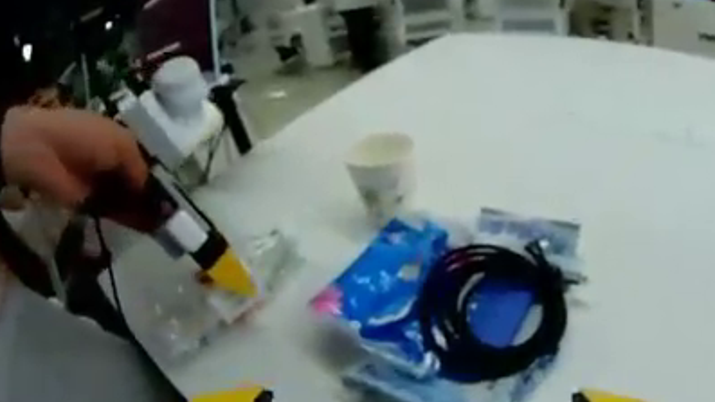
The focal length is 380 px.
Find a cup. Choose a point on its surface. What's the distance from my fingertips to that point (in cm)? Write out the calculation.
Where the fingertips would meet: pixel (443, 367), depth ≈ 12.8 cm
Cup: pixel (388, 195), depth ≈ 37.2 cm
Ahead = object depth - fingertip depth = 37.2 - 12.8 = 24.4 cm
Right of the fingertips ≈ -3.5 cm
Down from the fingertips ≈ -7.2 cm
Straight-line distance = √(ahead² + right² + down²) = √(24.4² + (-3.5)² + (-7.2)²) = 25.7 cm
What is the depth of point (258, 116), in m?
2.909
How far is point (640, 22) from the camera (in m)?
2.373
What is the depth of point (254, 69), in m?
4.211
